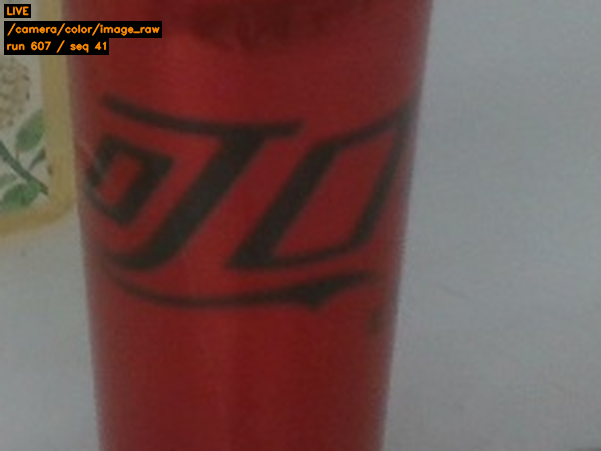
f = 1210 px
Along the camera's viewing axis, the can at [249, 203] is 17.8cm out.
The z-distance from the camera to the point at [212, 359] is 19.8cm.
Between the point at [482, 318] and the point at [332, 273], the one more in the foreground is the point at [332, 273].
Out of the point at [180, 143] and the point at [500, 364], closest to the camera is the point at [180, 143].
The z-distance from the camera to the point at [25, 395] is 29.4cm.
